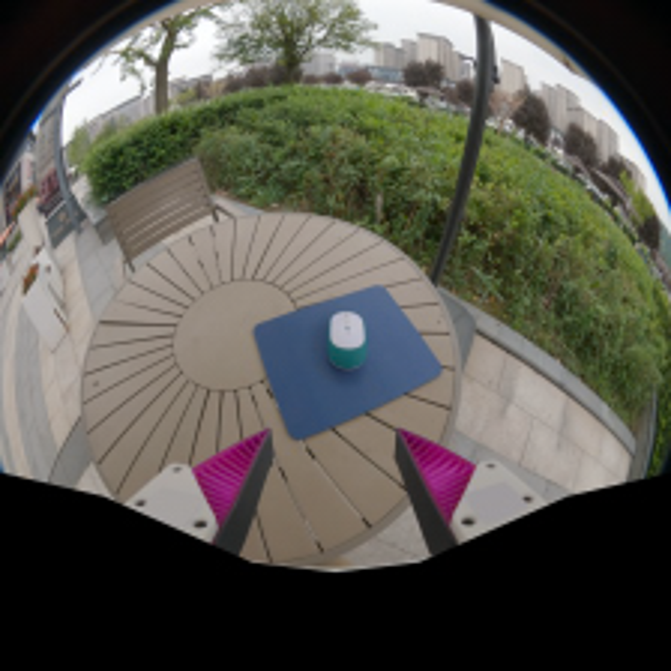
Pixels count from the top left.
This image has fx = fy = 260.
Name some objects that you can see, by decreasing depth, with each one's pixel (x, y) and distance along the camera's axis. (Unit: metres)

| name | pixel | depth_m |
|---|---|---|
| brown slatted chair | [175, 199] | 0.834 |
| teal and white mouse | [348, 345] | 0.370 |
| blue mouse pad | [313, 396] | 0.368 |

